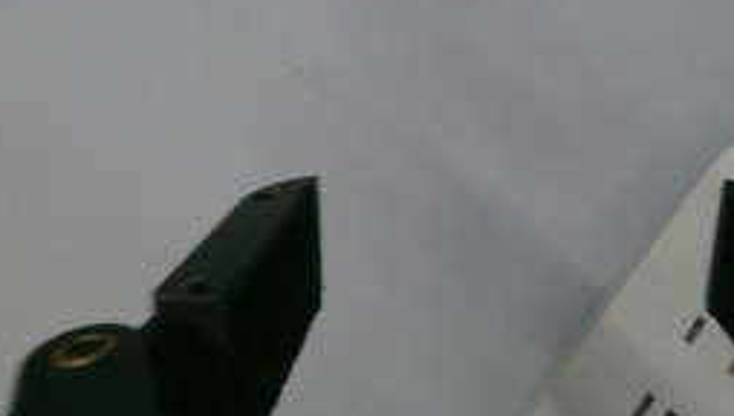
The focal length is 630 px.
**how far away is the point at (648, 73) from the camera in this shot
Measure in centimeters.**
20.6 cm from the camera.

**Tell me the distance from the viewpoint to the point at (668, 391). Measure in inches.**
Somewhere near 6.0 in.

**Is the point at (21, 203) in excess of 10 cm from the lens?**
Yes

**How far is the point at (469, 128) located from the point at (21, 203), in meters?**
Roughly 0.153 m in a straight line.

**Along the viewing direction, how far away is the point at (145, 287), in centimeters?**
Depth: 21.2 cm.

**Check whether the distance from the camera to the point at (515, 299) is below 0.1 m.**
No

